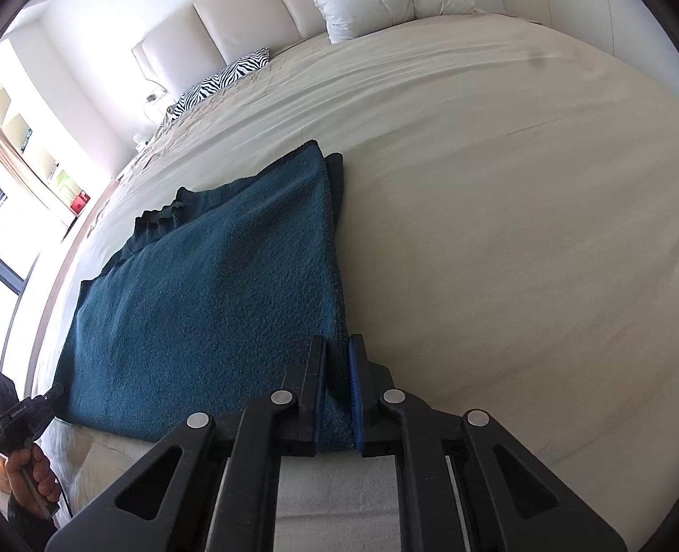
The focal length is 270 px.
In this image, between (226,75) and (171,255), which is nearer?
(171,255)

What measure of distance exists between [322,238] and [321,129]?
0.668ft

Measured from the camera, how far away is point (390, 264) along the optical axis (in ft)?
0.561

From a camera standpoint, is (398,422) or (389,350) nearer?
(398,422)

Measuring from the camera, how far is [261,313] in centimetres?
16.3

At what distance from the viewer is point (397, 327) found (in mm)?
147

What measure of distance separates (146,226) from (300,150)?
261 mm

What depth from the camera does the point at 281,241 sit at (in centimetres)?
19.0

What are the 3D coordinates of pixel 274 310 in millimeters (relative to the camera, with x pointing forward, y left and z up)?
(161, 39, -20)

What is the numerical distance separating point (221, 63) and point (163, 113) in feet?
2.195

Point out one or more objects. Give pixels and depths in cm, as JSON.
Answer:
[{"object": "zebra pillow", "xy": [224, 77], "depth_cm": 110.3}]

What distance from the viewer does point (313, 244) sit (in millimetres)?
176

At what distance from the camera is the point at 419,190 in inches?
7.70

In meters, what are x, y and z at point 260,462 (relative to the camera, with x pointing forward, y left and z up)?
(0.051, 0.018, -0.043)

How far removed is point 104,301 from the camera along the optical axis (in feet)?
0.887

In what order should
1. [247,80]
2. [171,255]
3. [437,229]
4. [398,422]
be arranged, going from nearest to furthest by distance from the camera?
[398,422]
[437,229]
[171,255]
[247,80]

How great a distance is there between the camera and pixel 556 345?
10.6cm

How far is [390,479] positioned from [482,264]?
128mm
